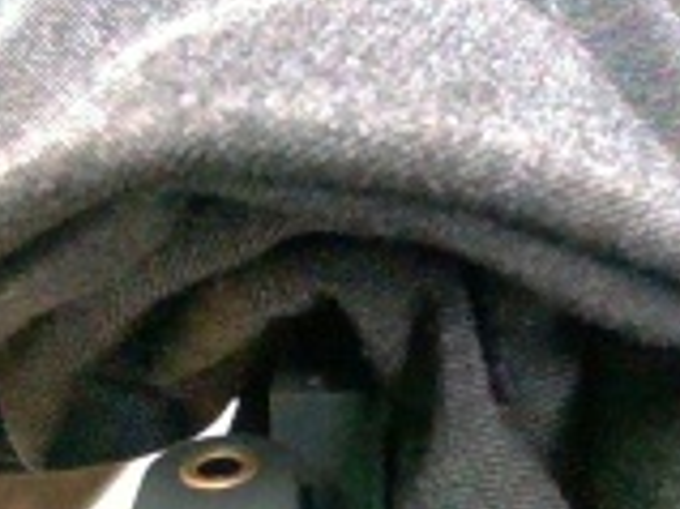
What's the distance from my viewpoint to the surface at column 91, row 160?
Approximately 67 mm
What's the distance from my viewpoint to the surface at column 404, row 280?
Approximately 81 mm
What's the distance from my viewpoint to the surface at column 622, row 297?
Approximately 71 mm
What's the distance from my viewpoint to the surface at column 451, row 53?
Approximately 70 mm
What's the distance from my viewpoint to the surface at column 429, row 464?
Approximately 82 mm
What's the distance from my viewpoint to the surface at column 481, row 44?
Approximately 71 mm
